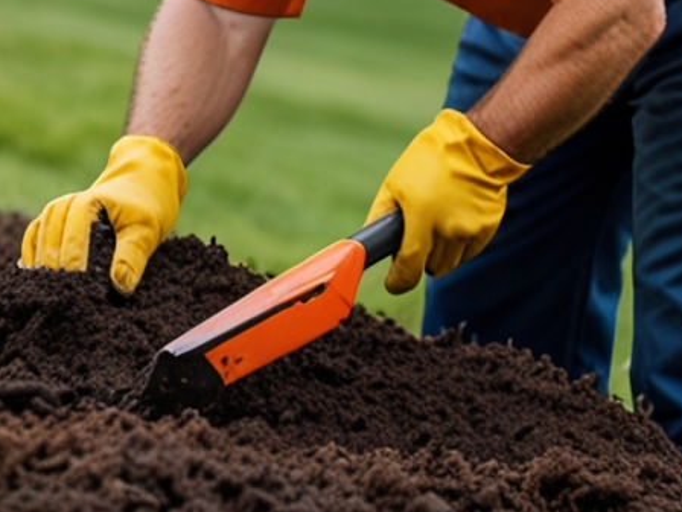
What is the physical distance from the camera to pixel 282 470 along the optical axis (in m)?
2.44

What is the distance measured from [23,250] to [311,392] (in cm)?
76

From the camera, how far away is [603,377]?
13.9 feet

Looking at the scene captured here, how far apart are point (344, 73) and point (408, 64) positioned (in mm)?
2673

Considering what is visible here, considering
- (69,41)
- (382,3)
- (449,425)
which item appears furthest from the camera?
(382,3)

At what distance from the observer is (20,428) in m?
2.40

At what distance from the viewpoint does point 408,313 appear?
5.31 m

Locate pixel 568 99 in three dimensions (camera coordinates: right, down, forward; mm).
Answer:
(448, -310, 2906)

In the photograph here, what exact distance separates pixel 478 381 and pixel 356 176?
15.9 feet

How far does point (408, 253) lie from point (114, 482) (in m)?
1.00

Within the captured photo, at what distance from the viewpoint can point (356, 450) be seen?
2.75m

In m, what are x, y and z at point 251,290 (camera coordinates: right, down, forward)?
(-0.20, 0.08, 3.17)

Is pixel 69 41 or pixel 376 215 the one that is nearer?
pixel 376 215

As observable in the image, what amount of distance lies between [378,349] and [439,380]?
16 centimetres

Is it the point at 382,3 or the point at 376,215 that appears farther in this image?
the point at 382,3

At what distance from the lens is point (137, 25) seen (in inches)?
521

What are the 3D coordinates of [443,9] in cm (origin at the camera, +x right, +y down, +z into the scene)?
(192, -464, 2739)

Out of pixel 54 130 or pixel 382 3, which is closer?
pixel 54 130

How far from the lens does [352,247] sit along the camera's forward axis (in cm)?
281

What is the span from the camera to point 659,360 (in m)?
3.40

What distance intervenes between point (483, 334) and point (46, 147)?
293cm

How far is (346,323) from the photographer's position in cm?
323

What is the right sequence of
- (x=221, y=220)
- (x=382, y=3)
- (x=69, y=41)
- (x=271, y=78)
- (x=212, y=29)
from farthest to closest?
(x=382, y=3) > (x=271, y=78) > (x=69, y=41) > (x=221, y=220) > (x=212, y=29)
